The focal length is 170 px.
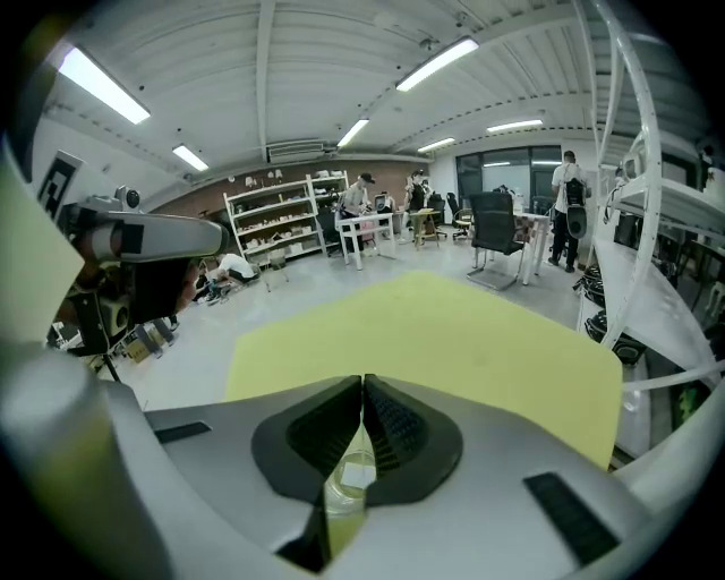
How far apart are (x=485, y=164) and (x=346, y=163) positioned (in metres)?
4.12

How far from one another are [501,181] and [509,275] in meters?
4.09

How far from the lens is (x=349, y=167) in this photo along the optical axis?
418.4 centimetres

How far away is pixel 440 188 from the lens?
5.14m

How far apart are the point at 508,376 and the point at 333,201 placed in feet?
15.94

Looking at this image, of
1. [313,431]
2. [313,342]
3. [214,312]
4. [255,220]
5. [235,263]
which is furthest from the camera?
[255,220]

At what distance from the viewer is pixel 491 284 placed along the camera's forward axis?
1.64 meters

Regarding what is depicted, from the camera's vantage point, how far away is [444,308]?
39.1 cm

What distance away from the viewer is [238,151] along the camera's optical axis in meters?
2.57

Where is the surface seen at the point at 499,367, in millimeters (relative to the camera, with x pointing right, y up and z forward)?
(222, -125, 226)

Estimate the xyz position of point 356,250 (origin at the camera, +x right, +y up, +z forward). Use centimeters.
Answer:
(-11.7, 62.2, 257.6)

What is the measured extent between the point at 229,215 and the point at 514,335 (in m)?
4.66

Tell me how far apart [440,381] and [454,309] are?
200 mm

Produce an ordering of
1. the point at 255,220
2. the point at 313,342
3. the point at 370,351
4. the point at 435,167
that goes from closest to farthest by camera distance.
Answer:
the point at 370,351 < the point at 313,342 < the point at 255,220 < the point at 435,167

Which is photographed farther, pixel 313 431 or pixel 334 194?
pixel 334 194

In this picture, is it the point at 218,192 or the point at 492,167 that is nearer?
the point at 218,192

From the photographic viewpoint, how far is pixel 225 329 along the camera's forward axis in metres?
1.81

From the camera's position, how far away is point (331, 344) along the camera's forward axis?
13.59 inches

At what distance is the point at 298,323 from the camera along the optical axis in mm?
427

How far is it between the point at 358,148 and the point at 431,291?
17.815 feet

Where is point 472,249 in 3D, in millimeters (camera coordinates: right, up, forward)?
(2025, 777, 2829)

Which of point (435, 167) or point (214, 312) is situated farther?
point (435, 167)

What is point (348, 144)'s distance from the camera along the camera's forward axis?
3.76m
